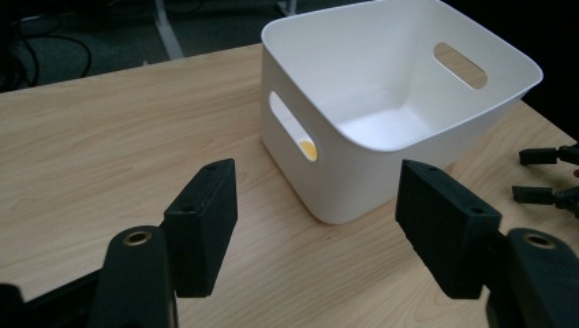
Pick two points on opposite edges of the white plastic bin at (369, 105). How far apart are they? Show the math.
Actual span ≈ 28.4 cm
Edges: (268, 148), (475, 23)
Span in the image = √((475 - 268)² + (148 - 23)²) = 242 px
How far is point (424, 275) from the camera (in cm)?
31.3
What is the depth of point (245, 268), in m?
0.292
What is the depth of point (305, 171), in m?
0.291
